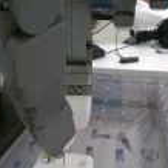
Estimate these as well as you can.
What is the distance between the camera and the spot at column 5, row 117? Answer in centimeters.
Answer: about 21.4 cm
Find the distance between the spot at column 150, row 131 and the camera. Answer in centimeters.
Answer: about 19.8 cm
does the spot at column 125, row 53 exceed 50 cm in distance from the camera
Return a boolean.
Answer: true
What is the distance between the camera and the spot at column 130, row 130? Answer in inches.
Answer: about 7.9 in
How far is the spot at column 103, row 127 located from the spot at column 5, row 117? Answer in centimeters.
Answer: about 9.5 cm
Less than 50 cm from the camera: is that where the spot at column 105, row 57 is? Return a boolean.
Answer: false
